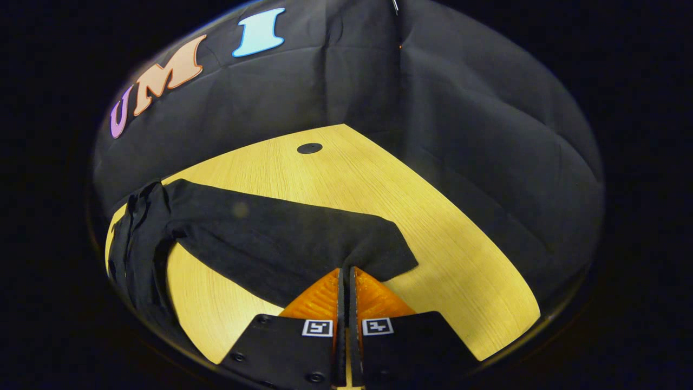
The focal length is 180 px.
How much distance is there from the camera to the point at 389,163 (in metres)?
0.280

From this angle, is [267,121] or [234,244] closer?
[234,244]

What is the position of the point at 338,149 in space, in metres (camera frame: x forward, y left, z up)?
(0.331, 0.010, 0.140)

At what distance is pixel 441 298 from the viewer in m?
0.120

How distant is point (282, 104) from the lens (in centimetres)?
42.6

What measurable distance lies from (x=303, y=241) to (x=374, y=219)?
79 millimetres

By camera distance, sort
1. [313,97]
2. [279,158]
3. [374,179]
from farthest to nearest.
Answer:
[313,97]
[279,158]
[374,179]

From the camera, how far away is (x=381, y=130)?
24.42 inches

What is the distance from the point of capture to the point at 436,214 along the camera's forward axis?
0.189 metres

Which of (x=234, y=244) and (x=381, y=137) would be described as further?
(x=381, y=137)

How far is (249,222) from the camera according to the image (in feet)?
0.624

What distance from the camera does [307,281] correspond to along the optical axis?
139mm

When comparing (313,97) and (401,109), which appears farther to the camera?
(401,109)

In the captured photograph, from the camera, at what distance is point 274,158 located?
0.316 m

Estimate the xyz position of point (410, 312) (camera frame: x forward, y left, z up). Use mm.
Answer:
(77, -36, -62)

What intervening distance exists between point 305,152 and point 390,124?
469 mm

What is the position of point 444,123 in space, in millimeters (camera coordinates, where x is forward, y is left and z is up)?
(490, -361, 357)

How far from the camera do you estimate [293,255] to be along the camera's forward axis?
15.9 cm

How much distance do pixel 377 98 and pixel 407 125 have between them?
19.6cm

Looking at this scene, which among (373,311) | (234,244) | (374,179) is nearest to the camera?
(373,311)

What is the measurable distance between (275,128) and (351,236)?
495 mm

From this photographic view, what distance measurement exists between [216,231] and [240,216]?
39 millimetres

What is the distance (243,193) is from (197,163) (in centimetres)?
45.2
